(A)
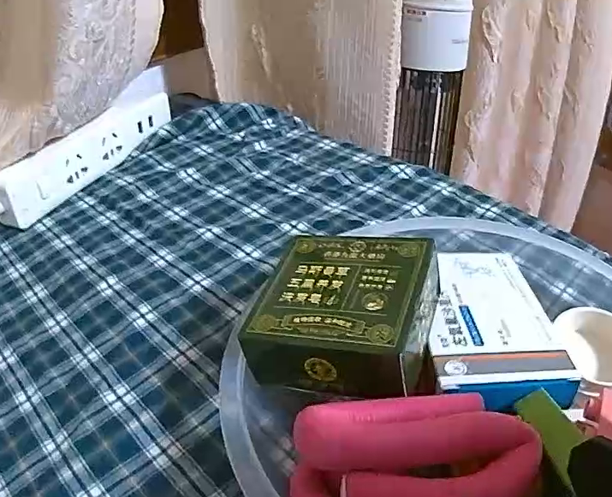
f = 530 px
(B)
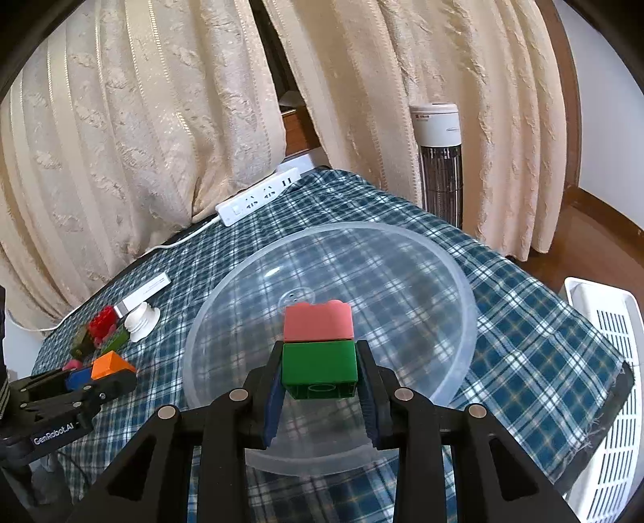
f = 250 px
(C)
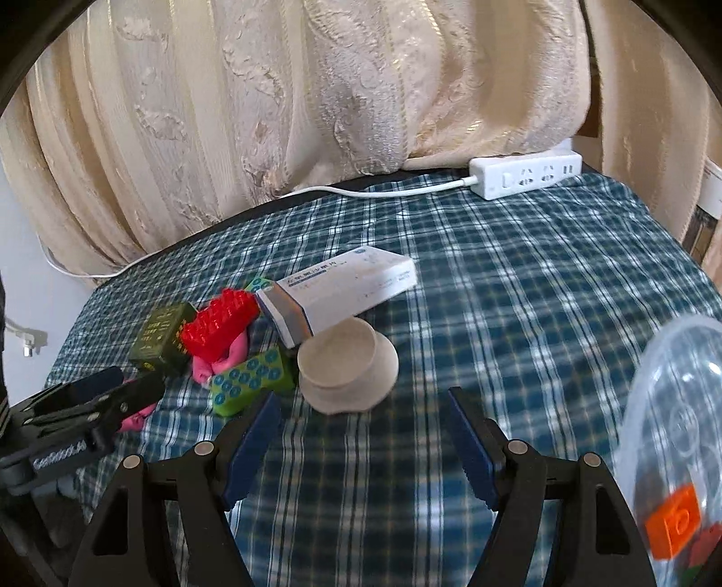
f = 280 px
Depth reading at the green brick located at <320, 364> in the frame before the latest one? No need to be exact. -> Roughly 0.10 m from the viewpoint.
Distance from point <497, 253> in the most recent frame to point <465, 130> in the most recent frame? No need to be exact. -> About 0.20 m, straight-line.
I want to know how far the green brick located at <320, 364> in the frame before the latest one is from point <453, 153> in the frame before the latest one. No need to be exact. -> They're about 0.58 m apart.
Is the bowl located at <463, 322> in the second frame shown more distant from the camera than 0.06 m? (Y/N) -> Y.
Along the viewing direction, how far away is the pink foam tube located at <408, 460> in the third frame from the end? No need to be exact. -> 0.15 m.
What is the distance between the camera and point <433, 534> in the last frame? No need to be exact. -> It's about 0.10 m away.
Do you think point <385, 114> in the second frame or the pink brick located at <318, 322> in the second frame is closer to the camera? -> The pink brick located at <318, 322> in the second frame is closer.
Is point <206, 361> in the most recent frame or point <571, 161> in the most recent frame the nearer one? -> Point <206, 361> in the most recent frame is nearer the lens.
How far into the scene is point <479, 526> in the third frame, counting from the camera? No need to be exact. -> It's 0.10 m away.
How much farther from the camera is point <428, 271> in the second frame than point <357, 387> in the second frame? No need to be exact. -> It's 0.11 m deeper.
